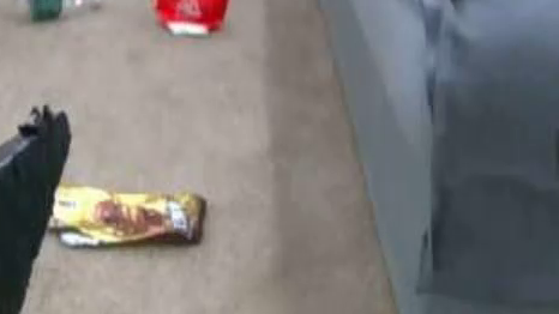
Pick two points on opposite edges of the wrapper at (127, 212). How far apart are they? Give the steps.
Physical span ~ 6.1 cm
Edge pixels: (125, 244), (129, 193)
Span in pixels = sqrt((129 - 125)**2 + (244 - 193)**2) = 51 px
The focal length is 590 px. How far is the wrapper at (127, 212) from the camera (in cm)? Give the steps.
Depth = focal length * physical span / span in pixels = 590 * 6.1 / 51 = 70.6 cm
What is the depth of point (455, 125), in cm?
44.1
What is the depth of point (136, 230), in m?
0.713
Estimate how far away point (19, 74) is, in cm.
100.3
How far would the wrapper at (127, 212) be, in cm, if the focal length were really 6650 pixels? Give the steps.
Depth = focal length * physical span / span in pixels = 6650 * 6.1 / 51 = 795.4 cm
